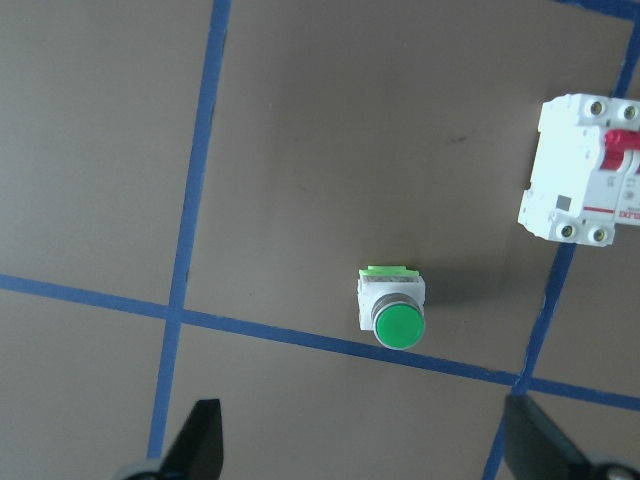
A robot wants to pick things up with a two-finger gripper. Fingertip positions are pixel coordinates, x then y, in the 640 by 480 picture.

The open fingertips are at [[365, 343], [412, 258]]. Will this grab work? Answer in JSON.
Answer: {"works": true}

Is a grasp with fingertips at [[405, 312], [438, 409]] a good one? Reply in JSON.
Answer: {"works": false, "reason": "finger_hits_object"}

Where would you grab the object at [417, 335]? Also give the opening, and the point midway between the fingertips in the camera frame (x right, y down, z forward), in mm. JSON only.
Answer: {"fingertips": [[369, 248], [412, 348]], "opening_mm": 68, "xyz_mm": [39, 37, 271]}

